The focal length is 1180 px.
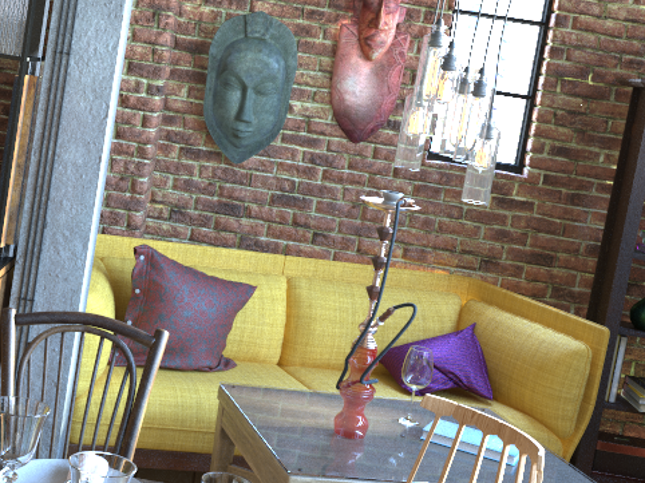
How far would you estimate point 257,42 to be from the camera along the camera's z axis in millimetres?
4768

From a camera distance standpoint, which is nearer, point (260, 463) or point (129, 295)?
point (260, 463)

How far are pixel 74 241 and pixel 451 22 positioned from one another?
2211 millimetres

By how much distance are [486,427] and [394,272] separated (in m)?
2.92

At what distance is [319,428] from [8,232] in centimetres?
106

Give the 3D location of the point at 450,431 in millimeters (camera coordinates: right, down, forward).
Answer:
(367, 551, 3562)

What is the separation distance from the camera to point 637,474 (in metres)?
4.95

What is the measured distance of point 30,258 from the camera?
3.42 metres

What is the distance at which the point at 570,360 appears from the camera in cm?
441

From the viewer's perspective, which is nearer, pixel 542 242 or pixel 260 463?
pixel 260 463

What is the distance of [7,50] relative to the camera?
3.08 meters

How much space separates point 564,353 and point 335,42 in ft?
5.05

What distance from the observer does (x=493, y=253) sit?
16.6ft

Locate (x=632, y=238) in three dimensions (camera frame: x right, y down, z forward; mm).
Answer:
(1182, -17, 4734)

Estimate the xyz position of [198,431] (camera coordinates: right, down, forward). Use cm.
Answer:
(-41, 63, 396)

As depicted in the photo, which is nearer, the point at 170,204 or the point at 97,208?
the point at 97,208

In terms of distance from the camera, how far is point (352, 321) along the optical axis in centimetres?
469

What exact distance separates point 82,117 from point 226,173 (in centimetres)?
160

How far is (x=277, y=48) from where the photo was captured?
15.7ft

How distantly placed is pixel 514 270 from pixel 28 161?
7.58 ft

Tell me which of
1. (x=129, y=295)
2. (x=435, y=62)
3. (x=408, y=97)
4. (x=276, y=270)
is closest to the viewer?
(x=435, y=62)

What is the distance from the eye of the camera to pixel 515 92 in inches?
200

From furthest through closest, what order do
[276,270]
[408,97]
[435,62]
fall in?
[276,270] > [408,97] > [435,62]
